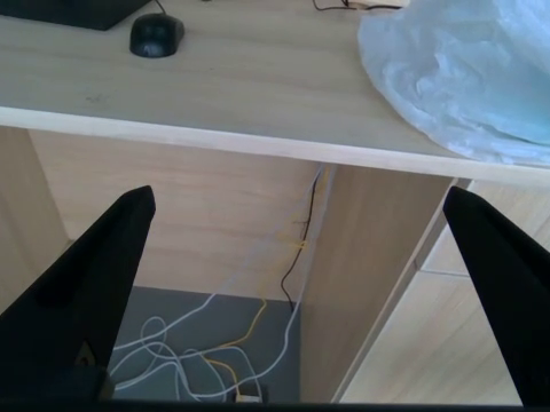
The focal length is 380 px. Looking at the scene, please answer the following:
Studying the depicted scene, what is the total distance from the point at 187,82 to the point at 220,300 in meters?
1.05

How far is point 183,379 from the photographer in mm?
1163

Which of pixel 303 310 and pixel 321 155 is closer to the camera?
pixel 321 155

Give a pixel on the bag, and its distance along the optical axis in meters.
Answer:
(493,69), 0.343 meters

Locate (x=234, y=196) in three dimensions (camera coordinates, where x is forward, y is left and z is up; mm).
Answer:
(1078, 111, 26)

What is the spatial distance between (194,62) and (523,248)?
0.45m

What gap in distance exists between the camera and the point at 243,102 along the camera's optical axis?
403 mm

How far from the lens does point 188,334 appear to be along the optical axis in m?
1.26

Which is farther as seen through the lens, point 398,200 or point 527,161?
point 398,200

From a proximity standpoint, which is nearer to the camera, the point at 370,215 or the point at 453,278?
the point at 453,278

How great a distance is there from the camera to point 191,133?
0.36 meters

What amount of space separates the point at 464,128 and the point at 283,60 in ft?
0.78

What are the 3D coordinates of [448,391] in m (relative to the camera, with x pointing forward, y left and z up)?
(0.702, -0.336, -0.358)

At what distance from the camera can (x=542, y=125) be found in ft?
1.12

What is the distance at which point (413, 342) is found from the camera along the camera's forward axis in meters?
0.59

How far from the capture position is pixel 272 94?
0.42m

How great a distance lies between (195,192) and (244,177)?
153 mm

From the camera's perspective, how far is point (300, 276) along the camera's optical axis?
4.216 feet
